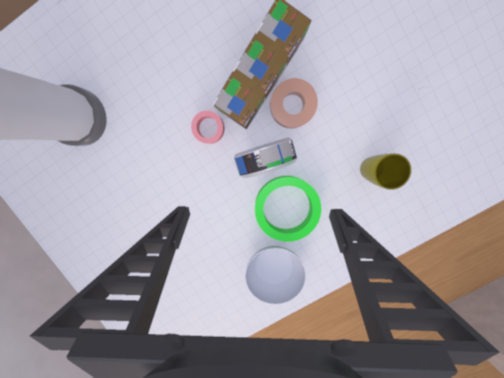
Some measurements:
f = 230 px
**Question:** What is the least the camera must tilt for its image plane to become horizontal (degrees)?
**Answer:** 9

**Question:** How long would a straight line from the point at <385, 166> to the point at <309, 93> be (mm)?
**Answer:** 164

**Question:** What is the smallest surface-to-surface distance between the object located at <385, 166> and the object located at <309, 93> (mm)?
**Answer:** 104

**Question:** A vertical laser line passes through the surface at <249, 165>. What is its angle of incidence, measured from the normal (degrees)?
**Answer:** 34

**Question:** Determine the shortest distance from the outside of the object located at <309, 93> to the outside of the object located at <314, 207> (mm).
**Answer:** 73

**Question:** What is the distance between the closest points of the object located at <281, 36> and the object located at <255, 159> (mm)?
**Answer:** 31

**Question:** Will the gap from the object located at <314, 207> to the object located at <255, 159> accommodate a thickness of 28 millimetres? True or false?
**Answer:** False.

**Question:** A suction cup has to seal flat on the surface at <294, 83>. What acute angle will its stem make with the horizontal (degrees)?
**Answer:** 90

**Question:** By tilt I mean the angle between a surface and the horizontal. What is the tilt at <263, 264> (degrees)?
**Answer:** 0

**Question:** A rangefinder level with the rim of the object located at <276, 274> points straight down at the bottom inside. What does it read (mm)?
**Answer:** 32

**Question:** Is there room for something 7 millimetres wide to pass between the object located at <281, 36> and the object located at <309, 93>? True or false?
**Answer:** False.

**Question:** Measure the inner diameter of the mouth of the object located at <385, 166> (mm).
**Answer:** 45

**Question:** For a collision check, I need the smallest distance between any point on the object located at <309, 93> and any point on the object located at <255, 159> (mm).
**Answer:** 20

